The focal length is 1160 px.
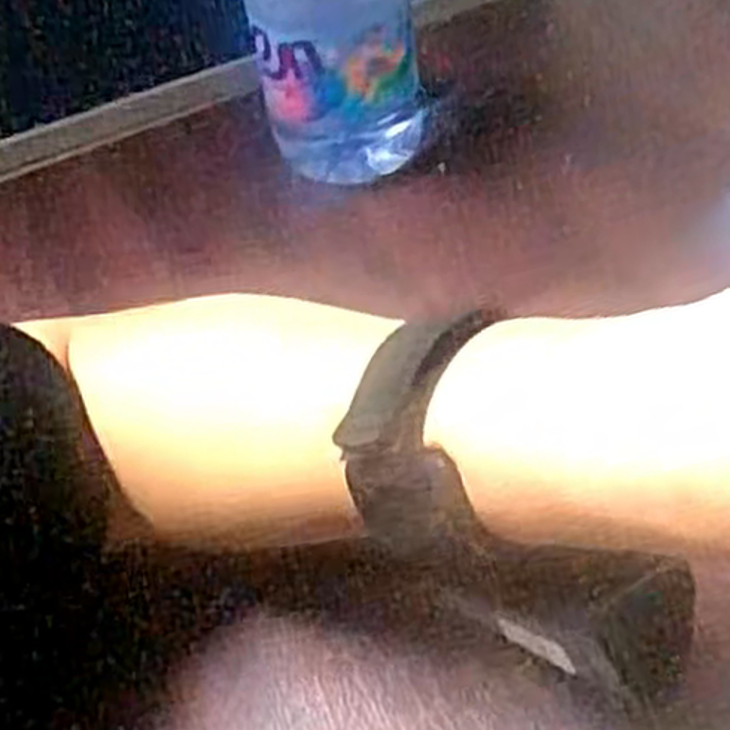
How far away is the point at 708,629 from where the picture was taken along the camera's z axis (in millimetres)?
354

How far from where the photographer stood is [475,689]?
0.361 m

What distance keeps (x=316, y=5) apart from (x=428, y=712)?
0.279 meters

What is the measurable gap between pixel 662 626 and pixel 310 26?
0.967ft

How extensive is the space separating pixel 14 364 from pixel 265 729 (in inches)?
5.23

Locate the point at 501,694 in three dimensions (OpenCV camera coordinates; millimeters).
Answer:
(41, 99, 359)

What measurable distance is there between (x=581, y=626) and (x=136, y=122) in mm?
384

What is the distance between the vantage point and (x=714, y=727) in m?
0.343

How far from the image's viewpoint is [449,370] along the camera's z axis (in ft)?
0.860

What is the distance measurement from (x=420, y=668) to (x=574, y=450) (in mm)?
153

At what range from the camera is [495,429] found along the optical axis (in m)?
0.252

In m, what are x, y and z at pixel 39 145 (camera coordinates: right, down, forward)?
(-0.160, -0.108, 0.567)

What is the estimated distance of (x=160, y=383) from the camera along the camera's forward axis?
1.138ft

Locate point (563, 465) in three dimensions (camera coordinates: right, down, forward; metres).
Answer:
(0.040, 0.020, 0.236)

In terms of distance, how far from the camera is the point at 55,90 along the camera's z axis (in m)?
0.558

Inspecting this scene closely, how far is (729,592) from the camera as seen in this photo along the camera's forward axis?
13.95 inches

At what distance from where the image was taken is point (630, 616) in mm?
289

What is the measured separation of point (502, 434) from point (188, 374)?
0.412 ft
